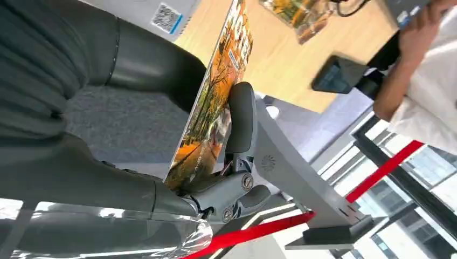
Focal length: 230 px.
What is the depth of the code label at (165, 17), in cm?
21.2
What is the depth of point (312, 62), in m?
0.425
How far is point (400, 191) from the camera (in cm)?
298.5
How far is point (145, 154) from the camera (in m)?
1.429
